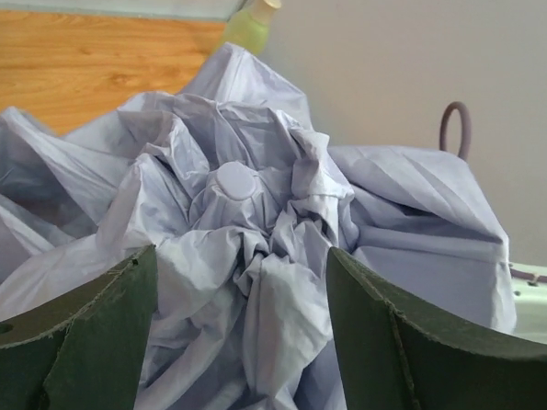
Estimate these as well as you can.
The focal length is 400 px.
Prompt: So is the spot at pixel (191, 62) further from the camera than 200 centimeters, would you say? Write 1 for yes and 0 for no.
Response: 0

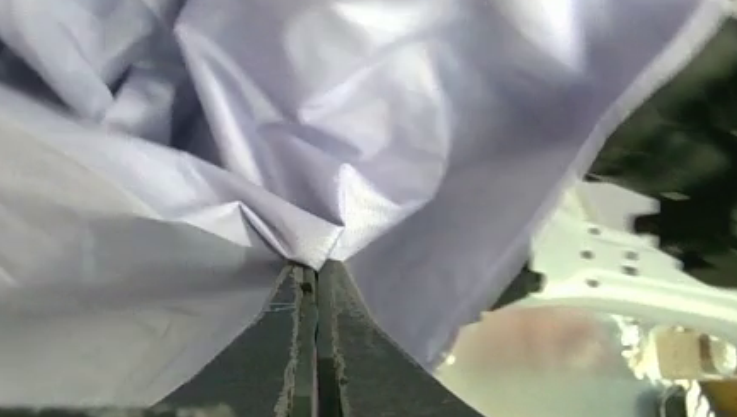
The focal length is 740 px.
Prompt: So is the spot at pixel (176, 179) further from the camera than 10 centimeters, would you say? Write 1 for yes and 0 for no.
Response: 1

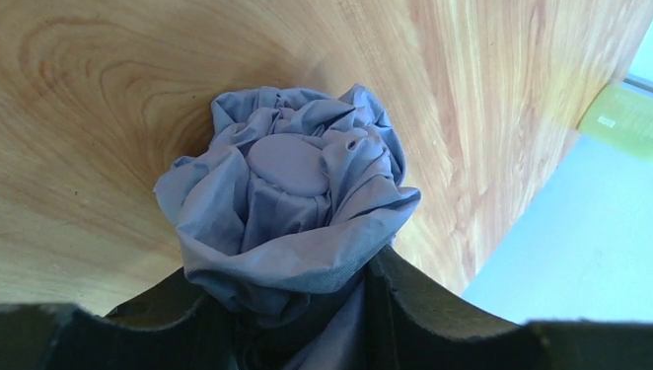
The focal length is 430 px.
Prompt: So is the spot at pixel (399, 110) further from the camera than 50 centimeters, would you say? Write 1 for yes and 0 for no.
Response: 0

